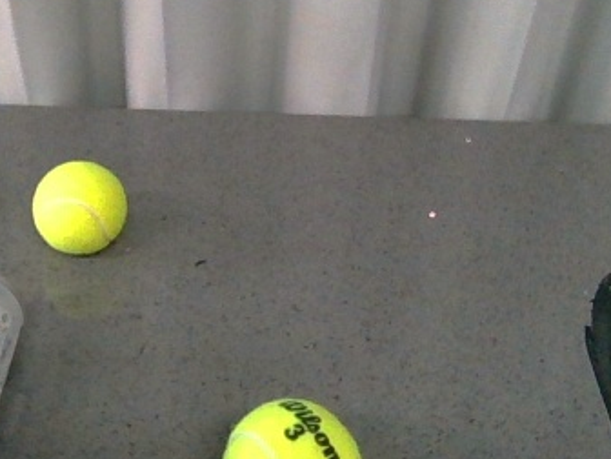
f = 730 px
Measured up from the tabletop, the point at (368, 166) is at 0.0 centimetres.
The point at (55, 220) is 3.8 centimetres above the tabletop.
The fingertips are 28.1 centimetres off the tabletop.
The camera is 35.0 centimetres above the tabletop.
